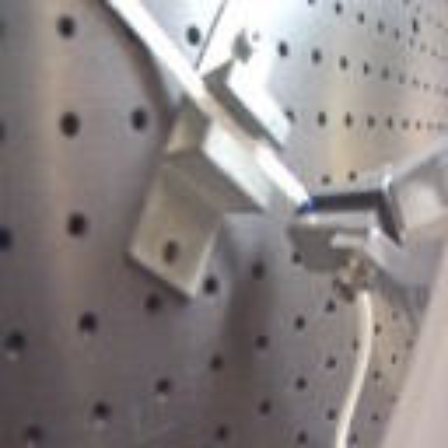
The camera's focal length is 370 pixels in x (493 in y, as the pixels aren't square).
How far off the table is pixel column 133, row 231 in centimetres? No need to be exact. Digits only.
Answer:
0
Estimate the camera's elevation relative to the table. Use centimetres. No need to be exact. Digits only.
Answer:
12
